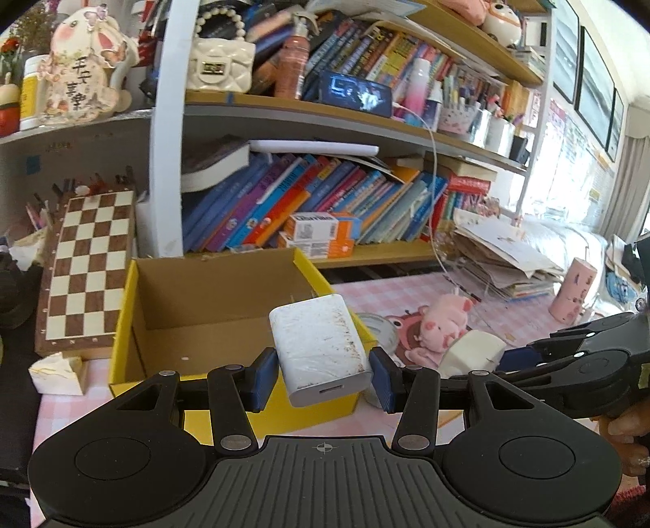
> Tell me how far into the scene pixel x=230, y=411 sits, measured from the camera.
73 mm
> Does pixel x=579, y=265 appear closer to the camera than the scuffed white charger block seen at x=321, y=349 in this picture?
Nope
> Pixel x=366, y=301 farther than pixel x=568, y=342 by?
397 mm
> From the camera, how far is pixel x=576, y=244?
1366 mm
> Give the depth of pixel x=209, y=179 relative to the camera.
440 mm
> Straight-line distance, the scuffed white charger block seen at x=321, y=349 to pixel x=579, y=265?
745 mm
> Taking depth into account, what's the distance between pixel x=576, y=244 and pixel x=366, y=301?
1671 mm
